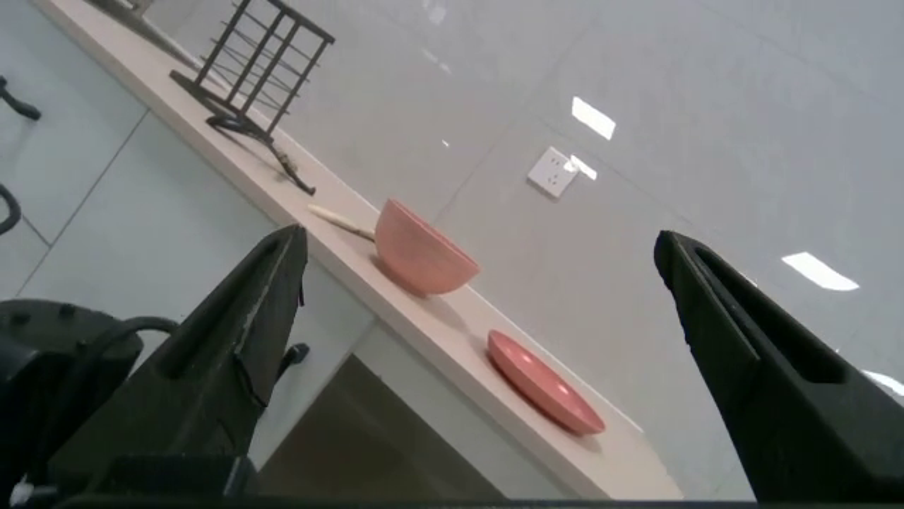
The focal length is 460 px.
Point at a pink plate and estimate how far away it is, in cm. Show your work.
Location: (575, 422)
Opposite edges: (489, 339), (594, 433)
Size in the image = sqrt((594 - 489)**2 + (433 - 339)**2) = 141 px
Physical size ~ 15.5 cm
Distance = focal length * physical size / size in the image = 460 * 15.5 / 141 = 50.6 cm
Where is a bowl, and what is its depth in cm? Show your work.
Location: (421, 260)
Opposite edges: (377, 225), (455, 287)
Size in the image = sqrt((455 - 377)**2 + (287 - 225)**2) = 100 px
Physical size ~ 12.1 cm
Distance = focal length * physical size / size in the image = 460 * 12.1 / 100 = 55.7 cm
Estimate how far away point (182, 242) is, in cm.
54.2
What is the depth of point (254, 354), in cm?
8.9
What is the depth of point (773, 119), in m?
0.91
